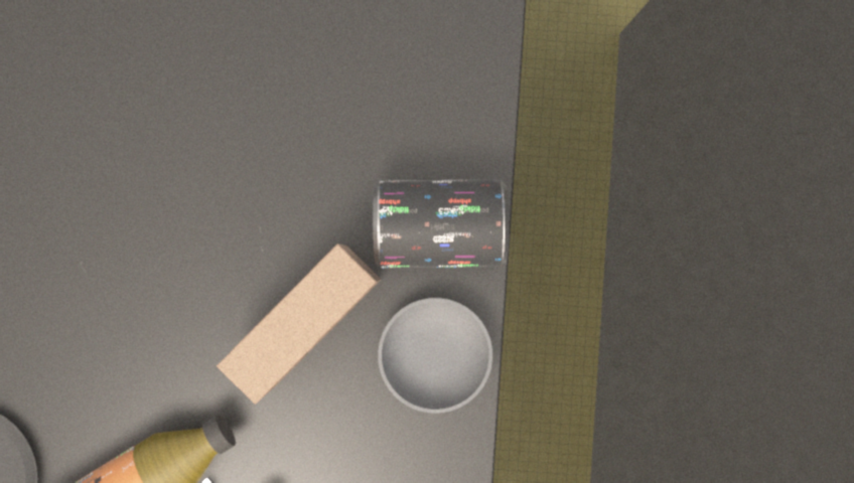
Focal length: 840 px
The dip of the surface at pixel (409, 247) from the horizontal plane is 33 degrees.
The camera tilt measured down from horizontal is 88 degrees.
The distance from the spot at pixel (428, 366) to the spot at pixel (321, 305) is 135 mm.
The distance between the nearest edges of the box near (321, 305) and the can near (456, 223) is 8 mm.
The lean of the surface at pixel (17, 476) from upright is 90 degrees.
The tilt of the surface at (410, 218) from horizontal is 4 degrees.
